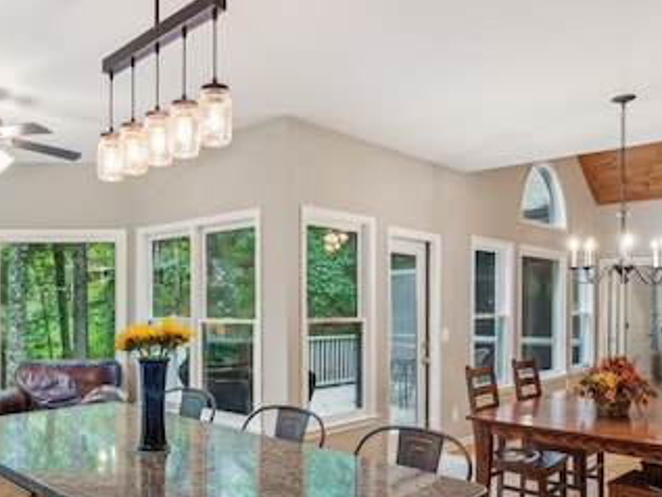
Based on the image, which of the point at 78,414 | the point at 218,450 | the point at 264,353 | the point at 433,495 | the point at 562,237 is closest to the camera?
the point at 433,495

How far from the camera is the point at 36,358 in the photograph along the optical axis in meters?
5.42

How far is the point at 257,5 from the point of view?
2878 millimetres

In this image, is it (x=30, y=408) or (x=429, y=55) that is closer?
(x=429, y=55)

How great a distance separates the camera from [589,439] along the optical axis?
3.52 m

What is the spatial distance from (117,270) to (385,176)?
258 cm

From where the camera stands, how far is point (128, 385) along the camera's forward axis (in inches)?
216

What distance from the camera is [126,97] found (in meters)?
3.97

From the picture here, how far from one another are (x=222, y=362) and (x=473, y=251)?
2910mm

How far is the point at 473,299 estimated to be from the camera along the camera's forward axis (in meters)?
6.43

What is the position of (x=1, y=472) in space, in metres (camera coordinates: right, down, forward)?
(-1.09, 0.74, 1.78)

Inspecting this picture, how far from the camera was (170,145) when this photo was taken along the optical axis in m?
2.07

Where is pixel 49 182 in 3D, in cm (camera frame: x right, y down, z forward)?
(-267, -63, 544)

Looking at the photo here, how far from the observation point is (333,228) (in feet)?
16.0

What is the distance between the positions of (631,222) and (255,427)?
7.20 meters

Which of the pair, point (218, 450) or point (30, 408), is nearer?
point (218, 450)

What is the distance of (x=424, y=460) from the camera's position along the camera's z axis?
2.19 meters

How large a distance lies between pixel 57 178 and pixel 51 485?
447 centimetres

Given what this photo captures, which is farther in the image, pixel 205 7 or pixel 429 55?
pixel 429 55

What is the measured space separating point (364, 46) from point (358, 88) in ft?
1.99

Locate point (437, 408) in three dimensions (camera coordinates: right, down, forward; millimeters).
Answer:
(952, 1510, 5845)

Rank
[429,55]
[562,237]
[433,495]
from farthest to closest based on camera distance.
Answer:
[562,237] → [429,55] → [433,495]

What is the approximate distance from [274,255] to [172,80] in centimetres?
140
